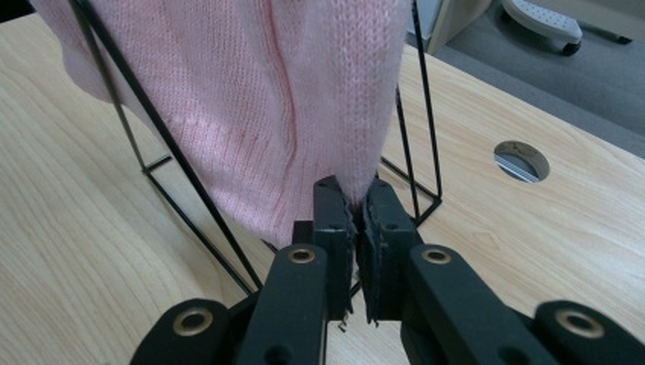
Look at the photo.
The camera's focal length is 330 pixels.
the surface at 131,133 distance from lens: 12 inches.
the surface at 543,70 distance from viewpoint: 54 inches.
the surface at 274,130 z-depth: 6 inches.
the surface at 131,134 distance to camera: 11 inches.
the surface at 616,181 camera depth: 11 inches.
